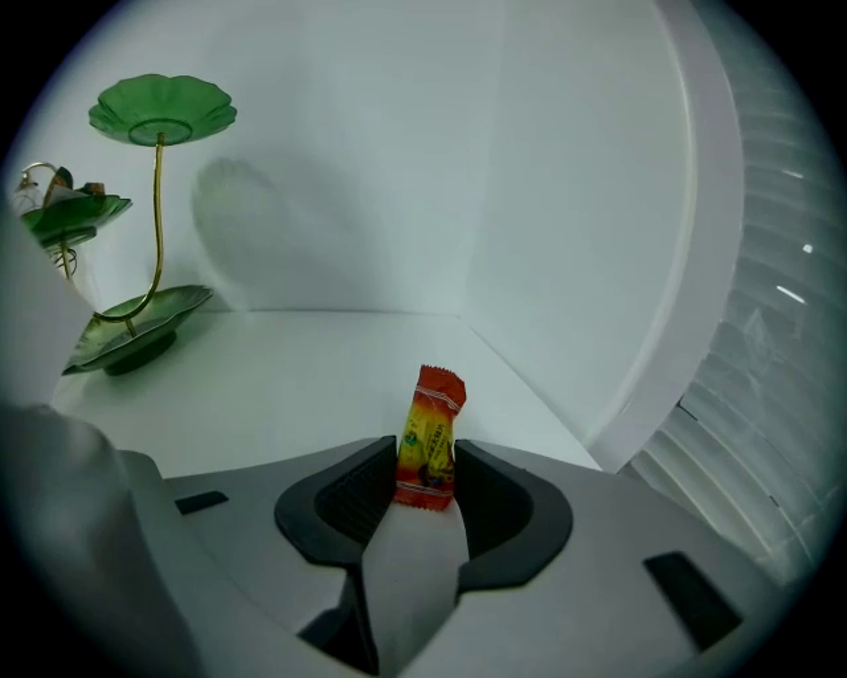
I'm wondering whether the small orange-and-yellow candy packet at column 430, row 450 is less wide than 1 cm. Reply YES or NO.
NO
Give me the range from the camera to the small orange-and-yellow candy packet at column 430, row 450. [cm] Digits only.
10.3
